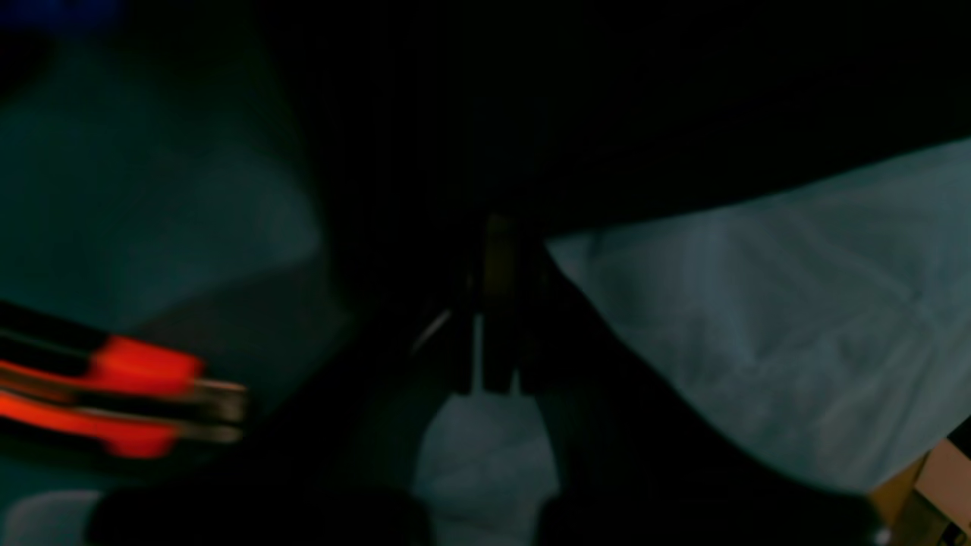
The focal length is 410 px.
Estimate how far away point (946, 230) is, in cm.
19.4
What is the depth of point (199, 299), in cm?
11.0
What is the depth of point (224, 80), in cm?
9.4
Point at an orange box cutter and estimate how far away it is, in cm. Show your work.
Pixel: (95, 385)
Opposite edges: (100, 442), (129, 339)
Apparent span = √((129 - 100)² + (442 - 339)²) = 107 px
Real span ≈ 2.8 cm
Distance from the camera = focal length × real span / apparent span = 410 × 2.8 / 107 = 10.7 cm
